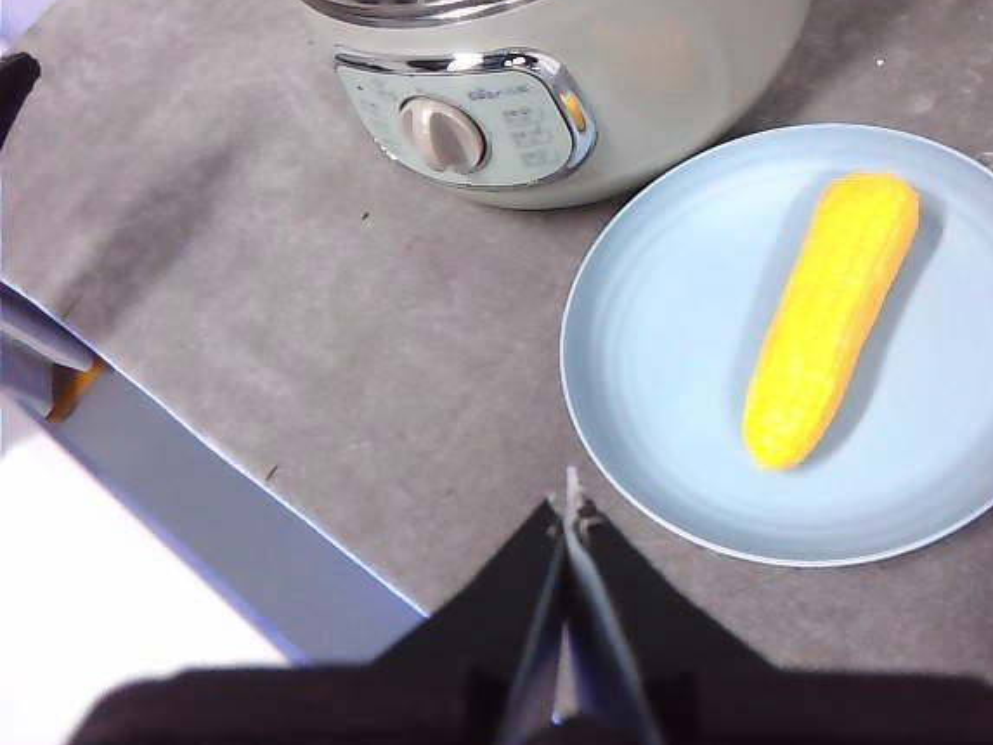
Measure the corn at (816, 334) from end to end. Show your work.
Actual span ≈ 13.0 cm
Edge pixels: (761, 464), (886, 173)
Span in pixels = √((886 − 761)² + (464 − 173)²) = 317 px
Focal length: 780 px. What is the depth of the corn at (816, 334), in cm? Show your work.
Distance from the camera = focal length × actual span / span in pixels = 780 × 13.0 / 317 = 32.0 cm
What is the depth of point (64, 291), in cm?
51.3
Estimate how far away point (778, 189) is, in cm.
36.7
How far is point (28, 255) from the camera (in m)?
0.55
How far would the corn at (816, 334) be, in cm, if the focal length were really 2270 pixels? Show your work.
Distance from the camera = focal length × actual span / span in pixels = 2270 × 13.0 / 317 = 93.1 cm
